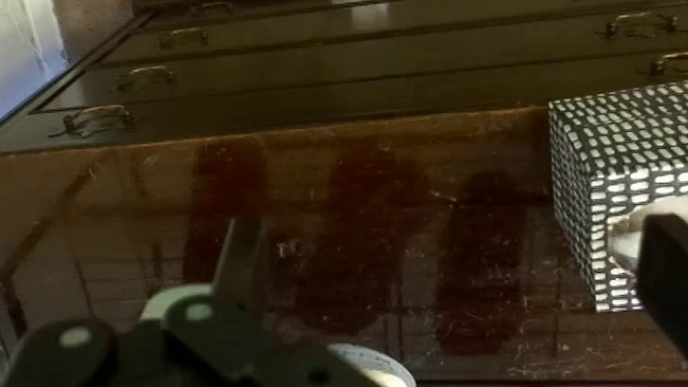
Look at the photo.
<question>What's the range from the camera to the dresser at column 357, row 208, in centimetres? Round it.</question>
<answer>About 63 centimetres from the camera.</answer>
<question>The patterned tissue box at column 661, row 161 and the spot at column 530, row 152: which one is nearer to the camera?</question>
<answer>The nearer one is the patterned tissue box at column 661, row 161.</answer>
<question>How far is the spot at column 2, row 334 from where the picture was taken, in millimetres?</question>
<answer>I'd estimate 723 millimetres.</answer>
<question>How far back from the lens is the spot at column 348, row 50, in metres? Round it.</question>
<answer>Estimated at 0.79 metres.</answer>
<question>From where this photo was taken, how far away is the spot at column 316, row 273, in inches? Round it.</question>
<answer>Roughly 26 inches.</answer>
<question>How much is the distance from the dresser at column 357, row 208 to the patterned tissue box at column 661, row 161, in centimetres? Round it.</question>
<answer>Close to 26 centimetres.</answer>
